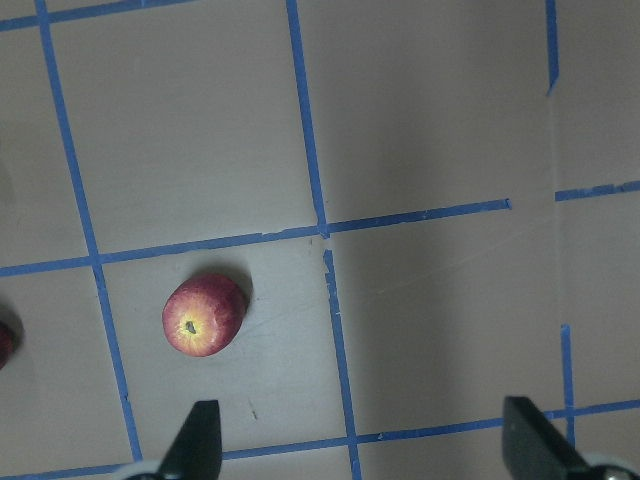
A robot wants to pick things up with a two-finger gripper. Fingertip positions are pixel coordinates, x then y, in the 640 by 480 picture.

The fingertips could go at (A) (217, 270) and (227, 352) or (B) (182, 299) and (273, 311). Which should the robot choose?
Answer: A

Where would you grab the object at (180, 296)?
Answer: [[168, 285], [241, 340]]

